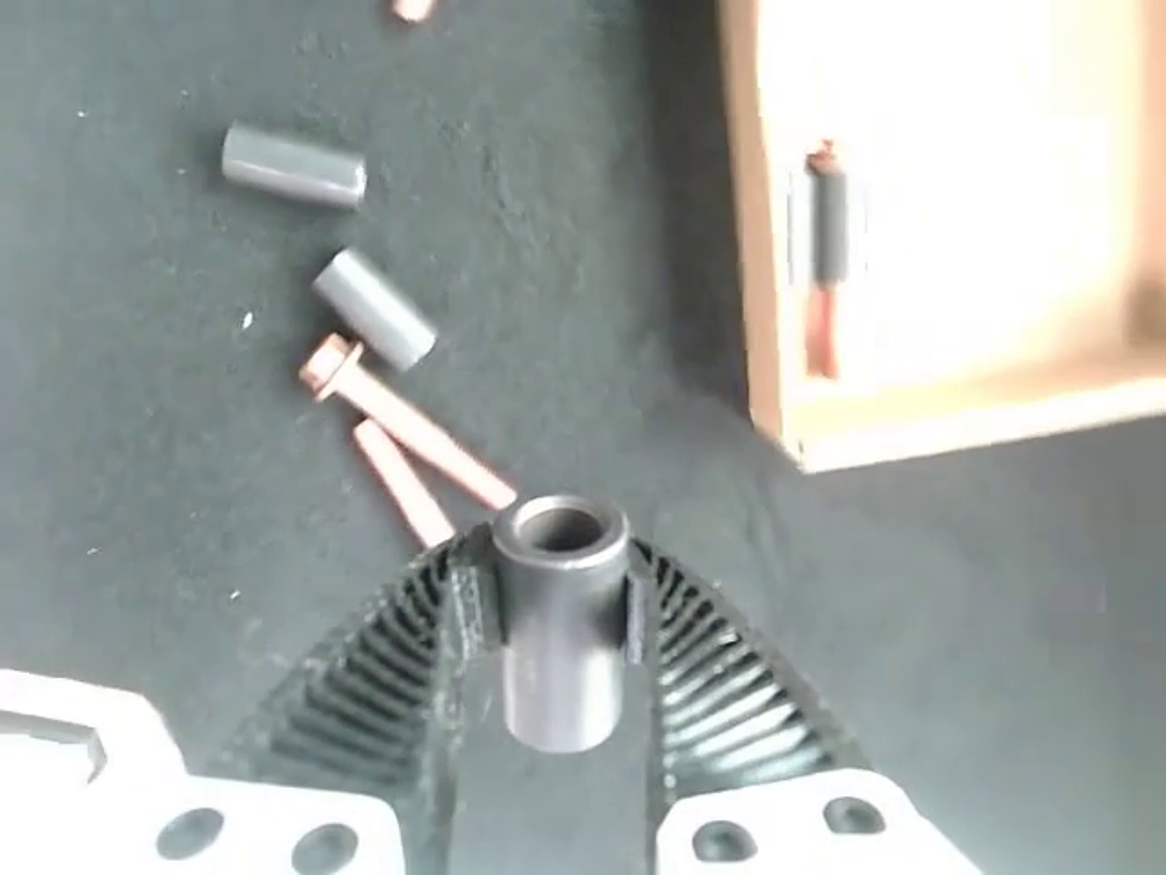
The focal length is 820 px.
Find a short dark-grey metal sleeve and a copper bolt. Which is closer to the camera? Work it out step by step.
Short dark-grey metal sleeve: at (556, 578), depth ≈ 11.5 cm
Copper bolt: at (334, 369), depth ≈ 24.3 cm
Compare the depths: 11.5 < 24.3
Closer: short dark-grey metal sleeve
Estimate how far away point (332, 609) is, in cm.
27.0
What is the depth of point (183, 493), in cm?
25.3
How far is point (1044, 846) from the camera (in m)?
0.37
